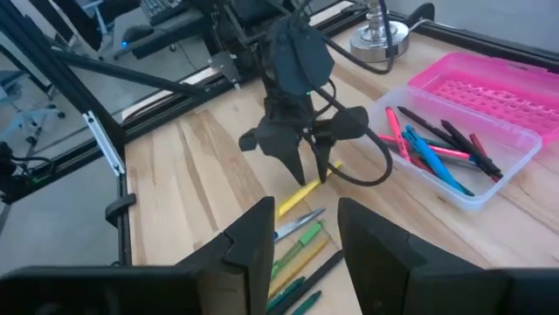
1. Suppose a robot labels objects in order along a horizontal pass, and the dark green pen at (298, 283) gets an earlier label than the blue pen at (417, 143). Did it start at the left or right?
Left.
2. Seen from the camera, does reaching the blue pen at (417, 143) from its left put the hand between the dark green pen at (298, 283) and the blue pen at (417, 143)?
Yes.
